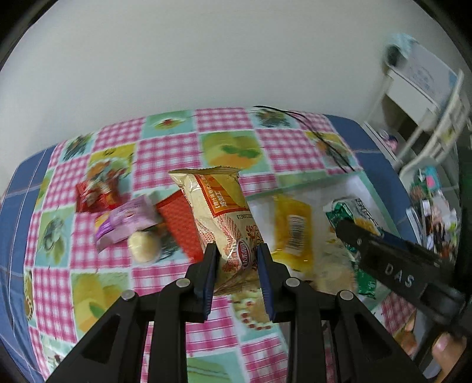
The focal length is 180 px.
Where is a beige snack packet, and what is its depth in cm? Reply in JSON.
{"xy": [223, 218], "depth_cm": 10.9}
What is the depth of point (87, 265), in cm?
19.3
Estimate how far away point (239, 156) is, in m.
0.321
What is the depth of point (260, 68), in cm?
33.6
